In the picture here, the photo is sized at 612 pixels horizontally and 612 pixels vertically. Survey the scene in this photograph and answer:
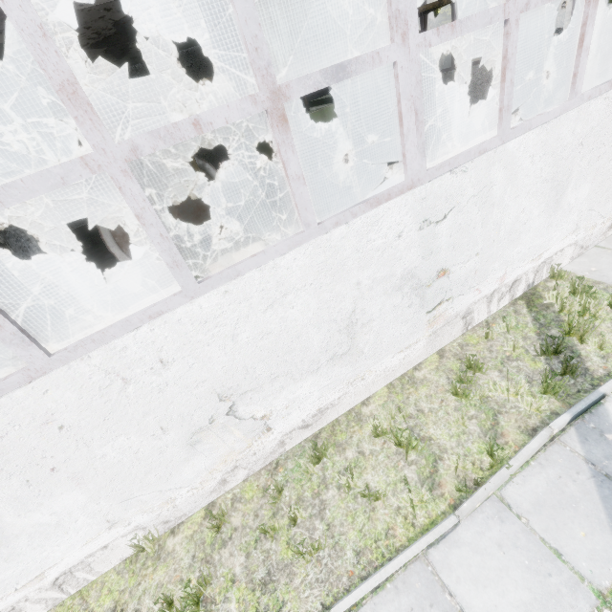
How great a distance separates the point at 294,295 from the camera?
10.7ft

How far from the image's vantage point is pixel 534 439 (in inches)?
135

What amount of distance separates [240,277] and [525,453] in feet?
11.7

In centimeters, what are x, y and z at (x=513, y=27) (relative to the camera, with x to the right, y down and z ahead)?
(209, -282, 309)

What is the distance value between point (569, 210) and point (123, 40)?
49.4 feet

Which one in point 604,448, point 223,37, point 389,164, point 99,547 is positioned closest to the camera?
point 604,448

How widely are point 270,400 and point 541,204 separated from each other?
4788 mm

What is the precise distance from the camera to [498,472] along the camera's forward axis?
3271 mm

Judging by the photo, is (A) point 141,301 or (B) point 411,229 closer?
(B) point 411,229

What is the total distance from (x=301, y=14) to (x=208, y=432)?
22.8m

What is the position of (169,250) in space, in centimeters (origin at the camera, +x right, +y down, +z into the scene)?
(-114, -47, 255)

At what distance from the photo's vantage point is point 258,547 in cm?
350

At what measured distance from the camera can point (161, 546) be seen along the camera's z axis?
3807mm

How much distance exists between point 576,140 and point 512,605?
5483 millimetres

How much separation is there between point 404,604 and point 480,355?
3.04 m

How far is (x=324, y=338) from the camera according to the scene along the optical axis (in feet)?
12.2

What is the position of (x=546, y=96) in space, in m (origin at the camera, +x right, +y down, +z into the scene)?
(7.43, -6.48, 9.45)

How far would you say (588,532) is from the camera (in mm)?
2828

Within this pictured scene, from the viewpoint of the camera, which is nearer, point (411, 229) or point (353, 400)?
point (411, 229)

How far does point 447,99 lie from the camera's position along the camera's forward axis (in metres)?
12.3

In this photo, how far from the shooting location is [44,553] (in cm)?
324

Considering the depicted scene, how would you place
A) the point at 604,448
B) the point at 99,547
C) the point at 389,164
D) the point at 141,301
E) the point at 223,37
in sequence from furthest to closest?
1. the point at 223,37
2. the point at 389,164
3. the point at 141,301
4. the point at 99,547
5. the point at 604,448
